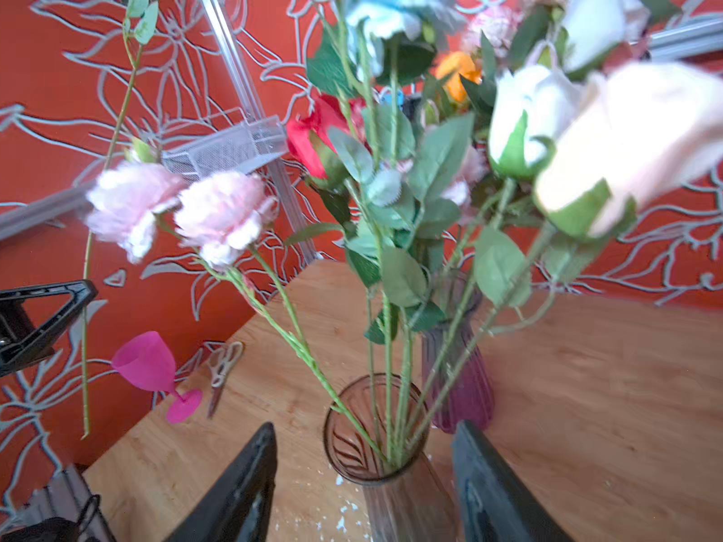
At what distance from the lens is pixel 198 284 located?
0.793 m

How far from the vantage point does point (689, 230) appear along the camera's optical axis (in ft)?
1.570

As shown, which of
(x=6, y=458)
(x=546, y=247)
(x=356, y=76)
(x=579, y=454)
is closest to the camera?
(x=546, y=247)

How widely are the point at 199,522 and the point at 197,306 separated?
0.833 m

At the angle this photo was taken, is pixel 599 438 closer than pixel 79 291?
No

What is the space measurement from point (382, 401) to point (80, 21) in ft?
2.648

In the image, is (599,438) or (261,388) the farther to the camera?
(261,388)

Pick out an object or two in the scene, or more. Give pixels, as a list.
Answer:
- purple vase [459,385]
- brownish glass vase [380,450]

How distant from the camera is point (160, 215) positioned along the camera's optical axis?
0.770 ft

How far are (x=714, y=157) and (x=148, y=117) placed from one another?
2.799 ft

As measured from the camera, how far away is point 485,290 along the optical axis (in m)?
0.170

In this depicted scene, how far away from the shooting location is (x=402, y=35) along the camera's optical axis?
0.166 m

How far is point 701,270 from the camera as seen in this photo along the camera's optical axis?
494 millimetres

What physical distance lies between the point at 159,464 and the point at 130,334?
27.3 centimetres

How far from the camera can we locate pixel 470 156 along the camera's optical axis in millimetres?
207

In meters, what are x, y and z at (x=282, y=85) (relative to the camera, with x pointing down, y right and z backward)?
(-0.428, -0.194, -0.747)

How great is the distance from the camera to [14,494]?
572 millimetres

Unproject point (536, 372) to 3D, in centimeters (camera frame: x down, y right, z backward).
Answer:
(15.6, 29.0, -49.9)
